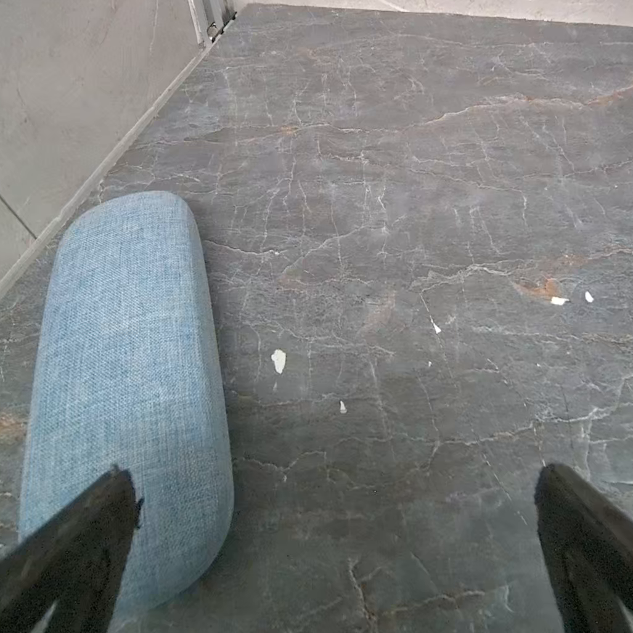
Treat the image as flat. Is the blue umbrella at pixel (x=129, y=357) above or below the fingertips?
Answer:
above
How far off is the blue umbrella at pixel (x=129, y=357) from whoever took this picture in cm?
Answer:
14.5
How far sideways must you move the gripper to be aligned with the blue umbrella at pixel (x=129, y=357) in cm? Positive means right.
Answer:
-7.2
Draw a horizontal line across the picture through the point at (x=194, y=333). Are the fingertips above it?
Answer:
no
